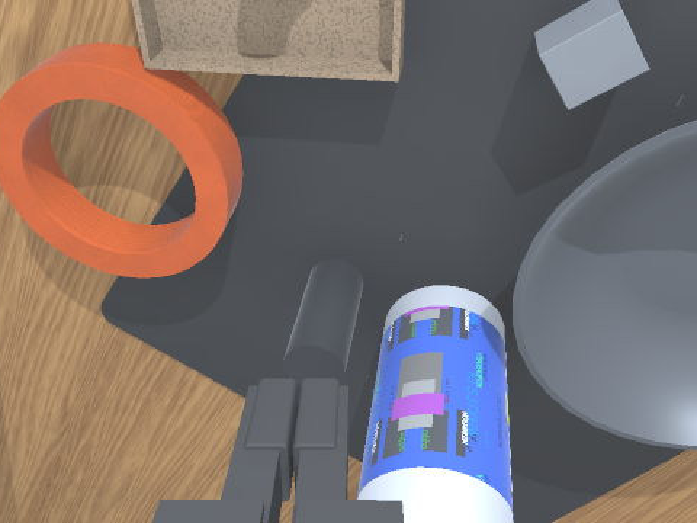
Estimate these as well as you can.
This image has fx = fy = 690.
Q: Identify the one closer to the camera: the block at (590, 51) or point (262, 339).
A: block at (590, 51)
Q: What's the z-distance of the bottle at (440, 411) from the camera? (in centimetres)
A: 26.8
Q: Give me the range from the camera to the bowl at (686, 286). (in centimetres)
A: 30.5
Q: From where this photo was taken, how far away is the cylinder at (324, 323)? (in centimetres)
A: 29.5
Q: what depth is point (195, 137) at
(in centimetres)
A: 27.3
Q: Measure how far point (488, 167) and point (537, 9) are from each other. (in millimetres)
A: 67
